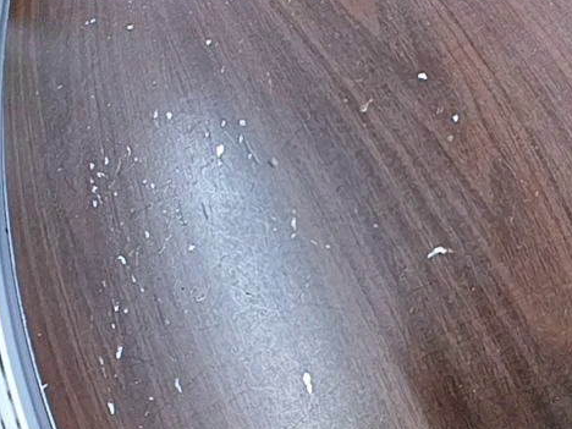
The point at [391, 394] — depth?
Roughly 0.134 m.

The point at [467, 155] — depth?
Roughly 0.135 m.

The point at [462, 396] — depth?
Roughly 0.123 m.

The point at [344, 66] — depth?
Roughly 0.161 m.

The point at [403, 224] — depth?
Roughly 0.142 m.

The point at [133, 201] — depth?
Roughly 0.201 m.

